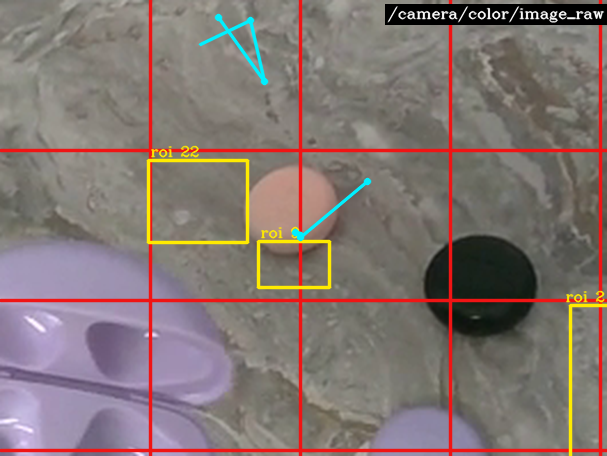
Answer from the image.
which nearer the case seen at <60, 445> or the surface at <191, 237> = the case seen at <60, 445>
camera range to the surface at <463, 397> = 41.5 cm
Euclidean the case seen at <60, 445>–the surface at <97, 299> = 2.2 cm
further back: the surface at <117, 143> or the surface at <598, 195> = the surface at <117, 143>
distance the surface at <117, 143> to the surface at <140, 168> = 2.9 cm
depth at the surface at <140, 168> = 53.7 cm
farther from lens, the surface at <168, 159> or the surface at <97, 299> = the surface at <168, 159>
